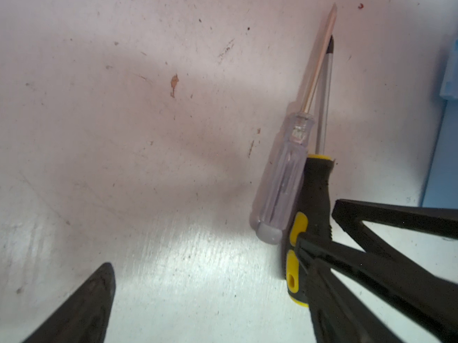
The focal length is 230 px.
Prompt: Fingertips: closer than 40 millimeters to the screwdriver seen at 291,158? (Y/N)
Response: N.

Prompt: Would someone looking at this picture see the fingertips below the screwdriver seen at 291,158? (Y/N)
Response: Y.

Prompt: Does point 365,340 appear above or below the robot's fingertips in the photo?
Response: Below.

